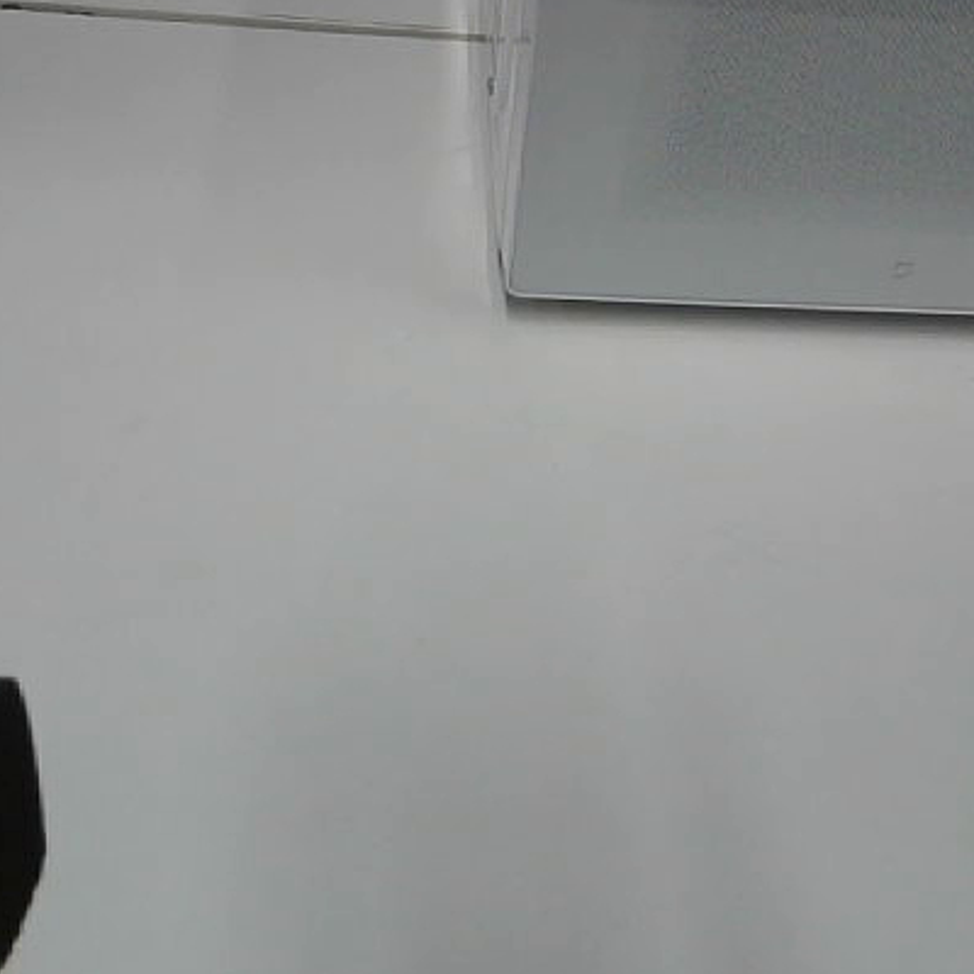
Q1. how far is the microwave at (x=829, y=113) off the gripper centerline, left or right? Measure in inches.
A1. 4.8 inches to the right, roughly.

Q2. Where does the microwave lie vertically with respect to the gripper's line of approach, according to the wrist camera? Measure in inches.
A2. 1.1 inches up.

Q3. How far forward must the end effector still travel before its fingertips draw even with the microwave? Measure in inches.
A3. Roughly 14.6 inches.

